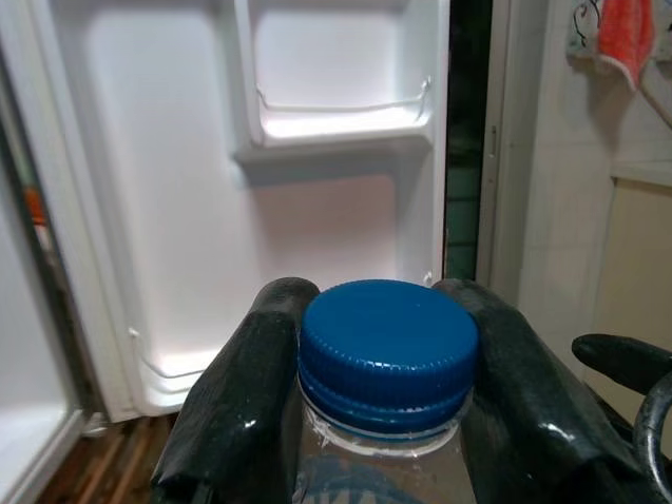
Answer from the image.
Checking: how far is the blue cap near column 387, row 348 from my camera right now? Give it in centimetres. The camera is 6 cm from the blue cap near column 387, row 348.
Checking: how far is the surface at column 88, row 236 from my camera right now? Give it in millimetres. About 367 mm from the camera.
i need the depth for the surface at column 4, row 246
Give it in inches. Maybe 14 in.
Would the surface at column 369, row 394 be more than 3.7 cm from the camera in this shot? yes
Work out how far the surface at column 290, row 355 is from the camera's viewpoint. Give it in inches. Somewhere near 3 in.
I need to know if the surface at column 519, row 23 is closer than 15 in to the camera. no
